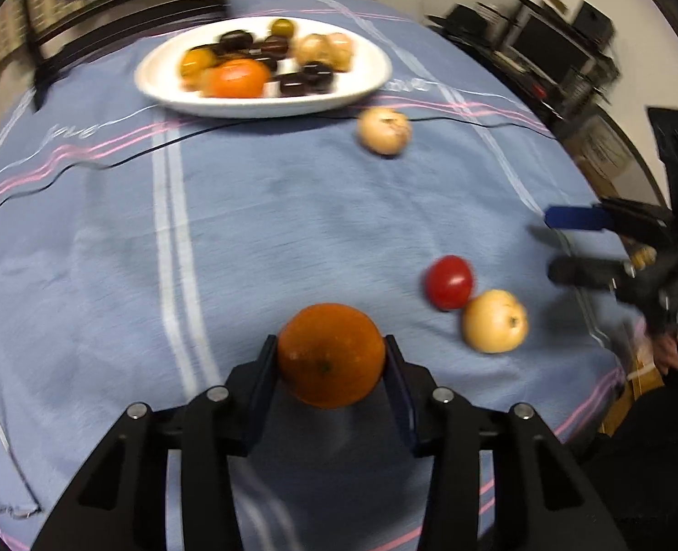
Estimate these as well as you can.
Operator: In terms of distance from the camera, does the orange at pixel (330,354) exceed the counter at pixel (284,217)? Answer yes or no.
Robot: No.
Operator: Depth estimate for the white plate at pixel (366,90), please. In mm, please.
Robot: 188mm.
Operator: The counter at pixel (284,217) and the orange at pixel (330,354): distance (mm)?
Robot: 98mm.
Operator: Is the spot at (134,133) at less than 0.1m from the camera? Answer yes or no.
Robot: No.
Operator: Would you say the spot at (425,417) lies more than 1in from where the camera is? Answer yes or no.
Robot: Yes.
